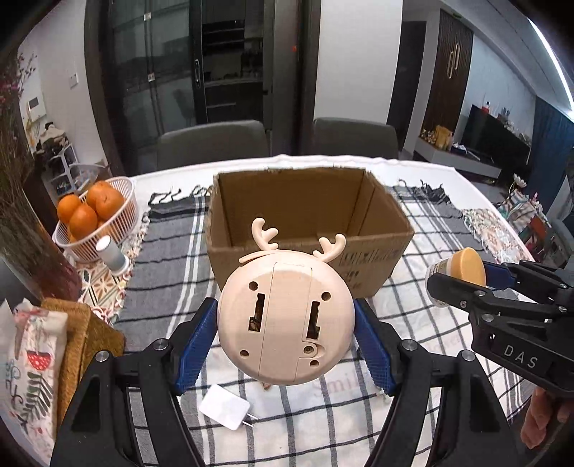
If you measured straight from the spot at (463, 232) to the round beige deer-shaped clock located at (285, 320) with a ruler, what would you get?
[1] 95 cm
[2] 60 cm

2

how far is the spot at (469, 221) from the spot at (220, 59) in real life
[1] 205 cm
[2] 361 cm
[3] 117 cm

2

For the log: distance between the spot at (324, 216) and the spot at (300, 351)?
[1] 64 cm
[2] 31 cm

2

Give me the depth of the round beige deer-shaped clock located at (285, 320).
[1] 2 cm
[2] 10 cm
[3] 5 cm

2

Is the spot at (220, 59) or the spot at (300, 351) the nearer one?
[1] the spot at (300, 351)
[2] the spot at (220, 59)

1

Could you figure out which of the spot at (324, 216) and the spot at (469, 221) is farther away?
[1] the spot at (469, 221)
[2] the spot at (324, 216)

1

Which one is closer to the lens, the spot at (463, 232) or the spot at (174, 337), in this image?
[1] the spot at (463, 232)
[2] the spot at (174, 337)

2

For this image, determine the depth of the spot at (315, 216).
[1] 65 cm
[2] 38 cm
[3] 22 cm

2

